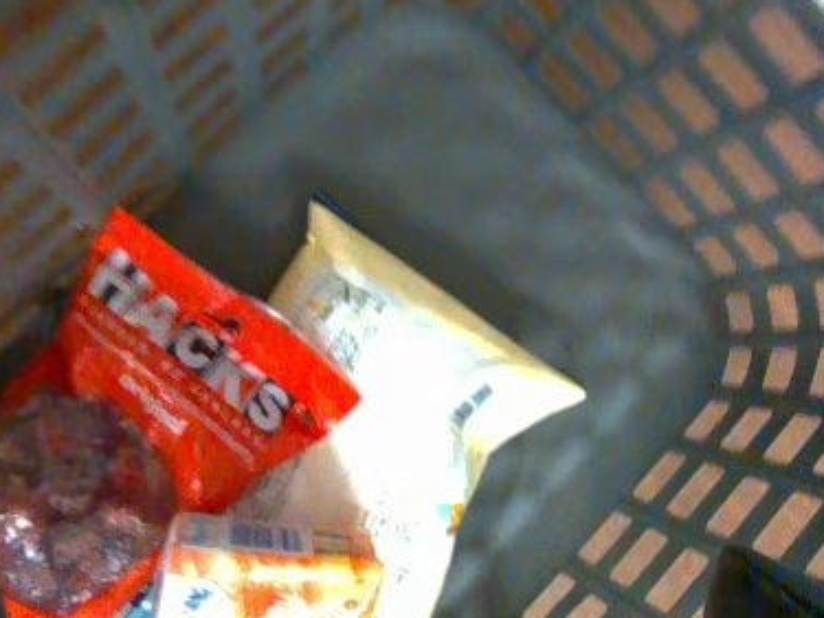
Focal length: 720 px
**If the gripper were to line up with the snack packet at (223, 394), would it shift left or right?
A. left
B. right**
A

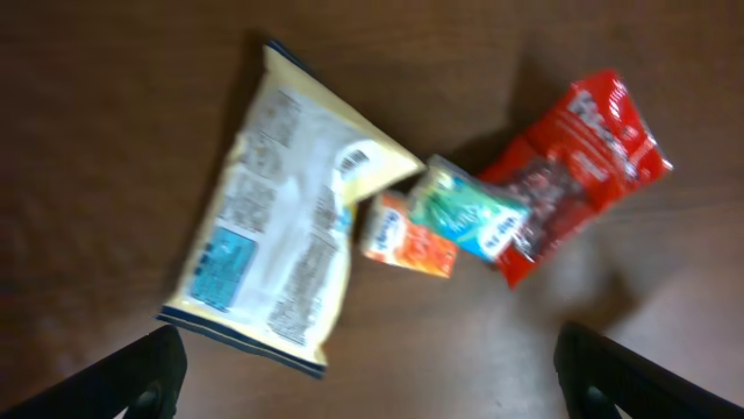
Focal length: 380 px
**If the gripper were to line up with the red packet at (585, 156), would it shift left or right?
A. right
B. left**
A

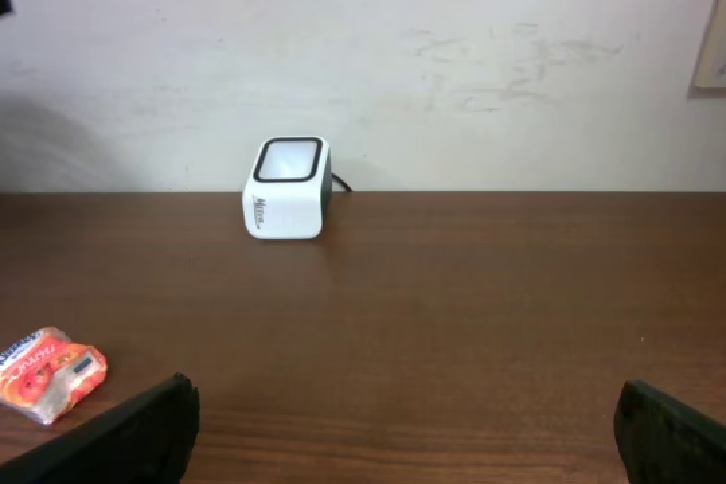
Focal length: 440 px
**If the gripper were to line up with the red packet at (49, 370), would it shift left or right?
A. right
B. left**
B

